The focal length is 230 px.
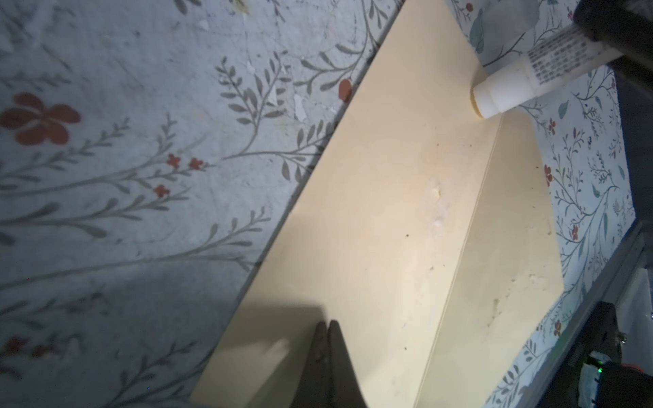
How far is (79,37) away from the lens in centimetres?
6.6

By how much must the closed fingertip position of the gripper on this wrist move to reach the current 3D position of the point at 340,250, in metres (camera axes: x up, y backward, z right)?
(0.032, -0.008, 0.007)

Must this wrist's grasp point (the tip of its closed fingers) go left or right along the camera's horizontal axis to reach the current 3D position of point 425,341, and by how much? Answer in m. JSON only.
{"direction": "right", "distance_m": 0.056}

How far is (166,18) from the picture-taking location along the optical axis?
0.250 ft

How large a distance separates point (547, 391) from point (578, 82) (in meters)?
0.291

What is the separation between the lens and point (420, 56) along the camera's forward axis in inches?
5.06

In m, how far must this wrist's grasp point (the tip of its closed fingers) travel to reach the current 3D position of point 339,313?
0.012

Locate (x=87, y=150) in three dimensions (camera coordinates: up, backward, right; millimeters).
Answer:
(15, -66, -69)

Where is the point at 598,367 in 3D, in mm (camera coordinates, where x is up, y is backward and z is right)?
(-132, -199, 236)

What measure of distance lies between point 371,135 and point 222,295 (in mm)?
90

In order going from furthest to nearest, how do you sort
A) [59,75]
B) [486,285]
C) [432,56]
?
[486,285]
[432,56]
[59,75]

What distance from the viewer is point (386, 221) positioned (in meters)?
0.114

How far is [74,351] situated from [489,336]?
208 millimetres

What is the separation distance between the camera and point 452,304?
138mm

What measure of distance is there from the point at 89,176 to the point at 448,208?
0.159 m

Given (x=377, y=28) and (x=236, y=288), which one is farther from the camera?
(x=377, y=28)

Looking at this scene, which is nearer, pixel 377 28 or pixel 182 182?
pixel 182 182

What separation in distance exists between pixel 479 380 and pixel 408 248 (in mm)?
106

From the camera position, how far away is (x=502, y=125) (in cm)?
17.0

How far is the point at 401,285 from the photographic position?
119 millimetres

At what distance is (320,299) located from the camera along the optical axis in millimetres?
98

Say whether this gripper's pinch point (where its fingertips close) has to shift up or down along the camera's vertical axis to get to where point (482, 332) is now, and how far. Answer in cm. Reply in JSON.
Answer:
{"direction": "down", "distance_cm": 2.9}

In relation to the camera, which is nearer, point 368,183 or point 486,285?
point 368,183

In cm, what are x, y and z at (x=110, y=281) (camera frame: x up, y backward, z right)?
(-2.1, -6.8, -6.4)

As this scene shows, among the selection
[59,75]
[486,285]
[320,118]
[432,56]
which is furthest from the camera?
[486,285]

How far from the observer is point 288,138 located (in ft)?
0.309

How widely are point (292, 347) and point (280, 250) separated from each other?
0.037 m
